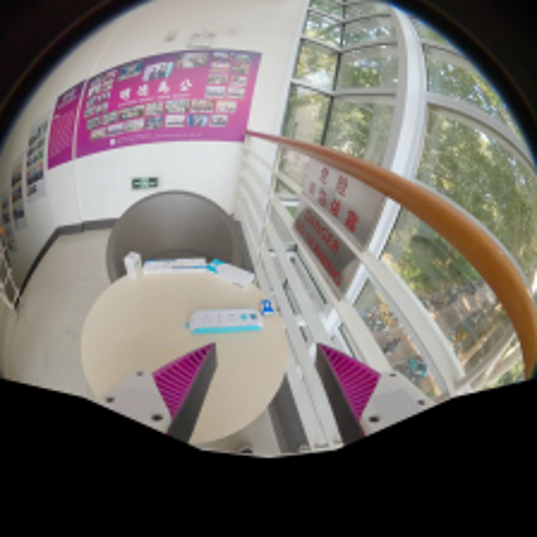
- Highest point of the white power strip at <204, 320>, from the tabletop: 0.029 m
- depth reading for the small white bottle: 0.576 m
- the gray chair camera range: 1.178 m
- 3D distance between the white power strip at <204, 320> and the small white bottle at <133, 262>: 0.320 m
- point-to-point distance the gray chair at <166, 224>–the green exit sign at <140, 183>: 1.340 m
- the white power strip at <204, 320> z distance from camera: 0.512 m
